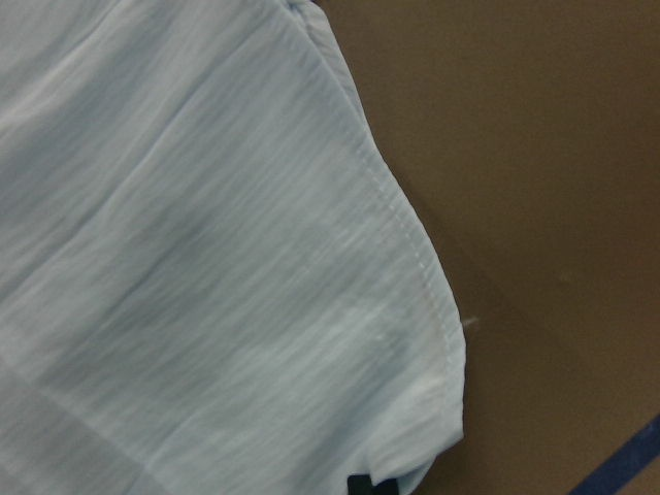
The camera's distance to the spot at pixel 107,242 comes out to one hundred sixty-nine millimetres.
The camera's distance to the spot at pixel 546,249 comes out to one hundred sixty-two millimetres.
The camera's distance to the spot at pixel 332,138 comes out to one hundred sixty-seven millimetres.
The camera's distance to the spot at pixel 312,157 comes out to one hundred sixty-seven millimetres.
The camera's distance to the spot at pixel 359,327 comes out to one hundred sixty-two millimetres.
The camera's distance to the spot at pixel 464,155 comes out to one hundred sixty-six millimetres.
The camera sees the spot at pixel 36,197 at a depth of one hundred seventy-two millimetres.
